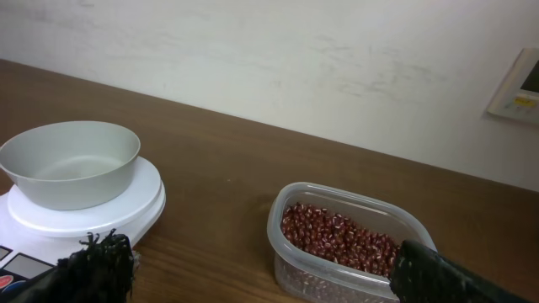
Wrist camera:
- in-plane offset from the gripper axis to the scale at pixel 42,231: Left 20.4 cm; down 9.7 cm.
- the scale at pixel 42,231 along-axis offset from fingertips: 12.0 cm.
